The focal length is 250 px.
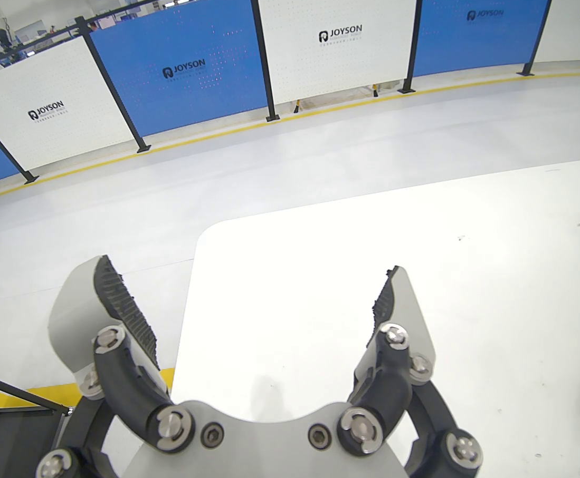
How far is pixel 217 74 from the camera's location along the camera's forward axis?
7.776ft

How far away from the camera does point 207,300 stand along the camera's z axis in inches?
12.79

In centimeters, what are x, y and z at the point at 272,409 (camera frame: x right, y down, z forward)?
(-1.6, 16.4, 22.7)

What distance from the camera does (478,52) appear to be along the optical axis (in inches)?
108.03

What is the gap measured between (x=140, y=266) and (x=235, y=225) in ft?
3.94

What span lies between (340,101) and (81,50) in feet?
8.10

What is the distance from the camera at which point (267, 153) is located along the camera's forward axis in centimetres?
217.9

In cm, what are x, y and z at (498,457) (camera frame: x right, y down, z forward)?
(17.1, 17.6, 18.7)

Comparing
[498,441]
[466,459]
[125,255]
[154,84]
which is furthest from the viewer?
[154,84]

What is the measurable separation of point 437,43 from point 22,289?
402.7 centimetres

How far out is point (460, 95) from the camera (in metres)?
2.63

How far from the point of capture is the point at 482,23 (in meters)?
2.57

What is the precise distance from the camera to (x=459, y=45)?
2679mm

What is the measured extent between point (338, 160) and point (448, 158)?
0.73 meters

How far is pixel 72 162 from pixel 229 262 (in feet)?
10.78

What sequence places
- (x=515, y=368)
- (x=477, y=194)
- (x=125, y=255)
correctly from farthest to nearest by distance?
1. (x=125, y=255)
2. (x=477, y=194)
3. (x=515, y=368)

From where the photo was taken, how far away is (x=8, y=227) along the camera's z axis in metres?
1.84

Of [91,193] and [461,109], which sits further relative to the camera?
[461,109]

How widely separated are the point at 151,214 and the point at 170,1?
182.0cm

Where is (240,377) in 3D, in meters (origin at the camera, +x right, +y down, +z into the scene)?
(-0.052, 0.146, 0.251)

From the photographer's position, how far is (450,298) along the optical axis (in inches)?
11.76

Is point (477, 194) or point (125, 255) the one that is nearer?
point (477, 194)

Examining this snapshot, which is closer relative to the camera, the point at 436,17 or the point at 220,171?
the point at 220,171
